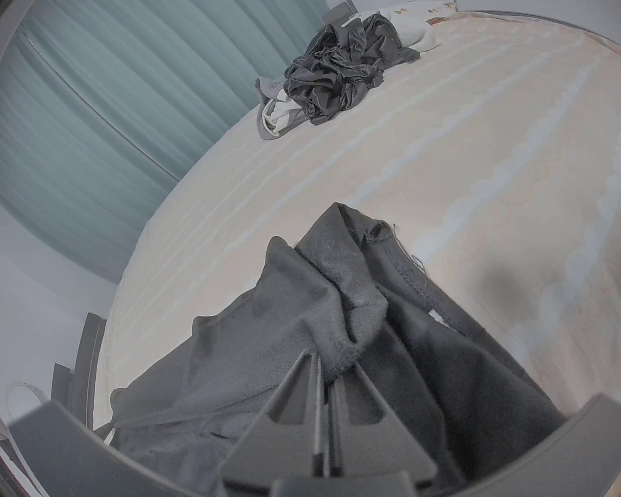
For the spot at (264, 98) and the spot at (292, 194), which is farther from the camera? Answer in a sentence.

Of the pair the spot at (264, 98) and the spot at (292, 194), the one farther out is the spot at (264, 98).

For this image, is the camera closer to the spot at (349, 284) or not, when compared with the spot at (331, 177)? Return a boolean.

True

What is the true 3D distance from the spot at (292, 194) to the spot at (349, 284)? Answer in a sentence.

The estimated distance from the spot at (349, 284) to the spot at (292, 194) is 15 cm.

Which one is more distant from the lens: the spot at (335, 177) or the spot at (237, 168)? Answer in a sentence.

Between the spot at (237, 168) and the spot at (335, 177), the one that lies farther from the camera is the spot at (237, 168).

